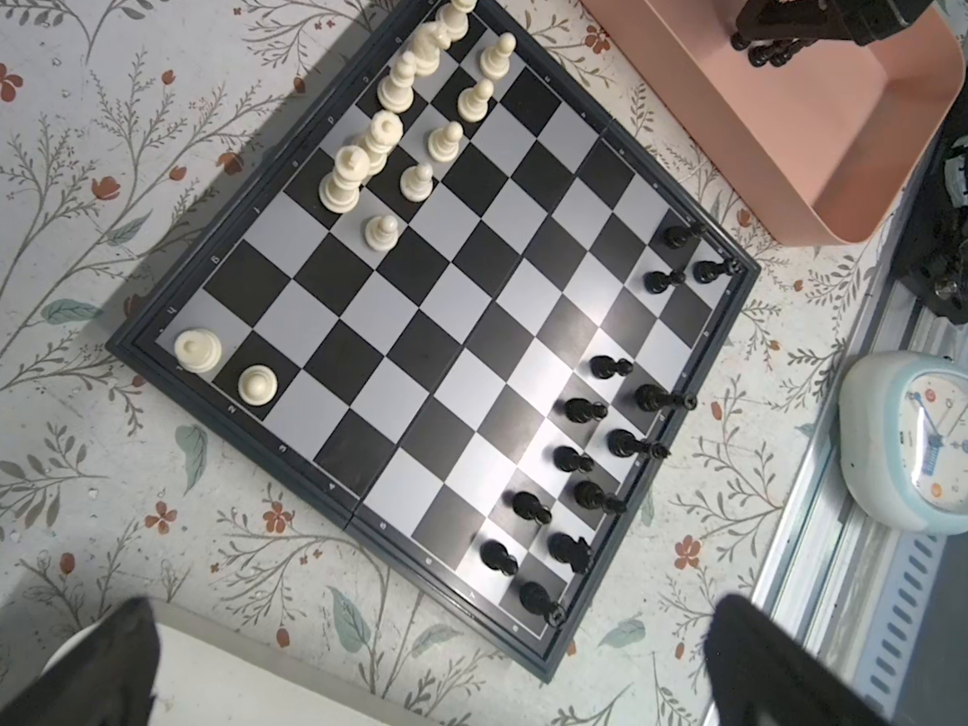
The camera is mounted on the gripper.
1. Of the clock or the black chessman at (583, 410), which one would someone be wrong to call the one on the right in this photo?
The black chessman
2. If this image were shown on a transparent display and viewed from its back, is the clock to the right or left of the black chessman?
Left
